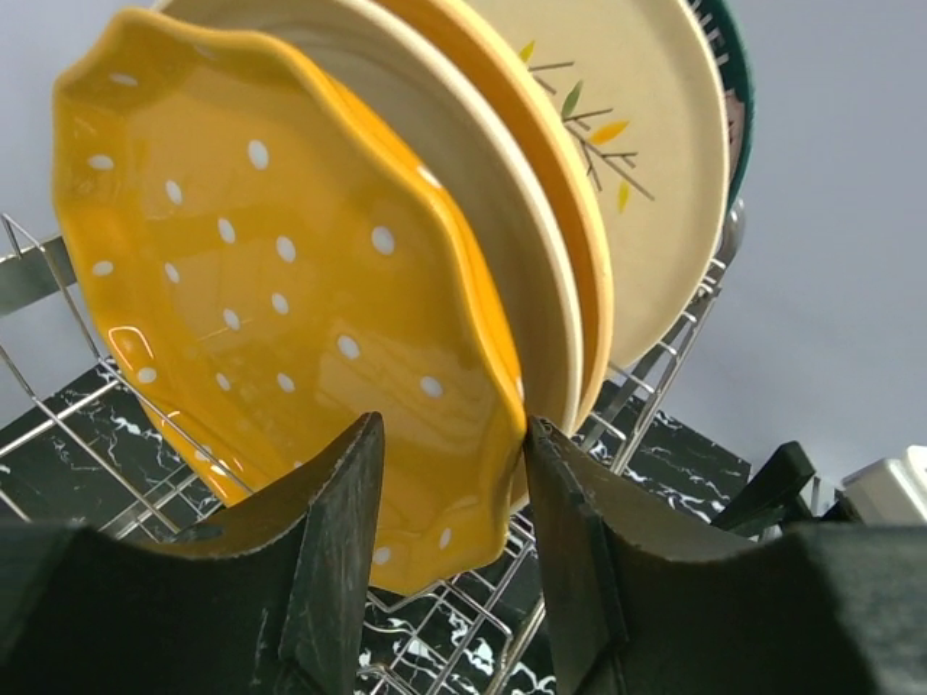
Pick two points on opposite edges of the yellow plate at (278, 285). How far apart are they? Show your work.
Physical span: about 18.1 cm
Edge pixels: (59, 80), (506, 512)
Span in the image = sqrt((506 - 59)^2 + (512 - 80)^2) = 622 px
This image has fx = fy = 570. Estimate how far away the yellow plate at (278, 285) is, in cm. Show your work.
Depth = focal length * physical span / span in the image = 570 * 18.1 / 622 = 16.6 cm
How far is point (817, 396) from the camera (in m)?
0.670
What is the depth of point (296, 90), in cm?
12.7
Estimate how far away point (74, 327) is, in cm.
55.7
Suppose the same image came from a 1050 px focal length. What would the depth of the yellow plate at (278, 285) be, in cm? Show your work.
Depth = focal length * physical span / span in the image = 1050 * 18.1 / 622 = 30.6 cm
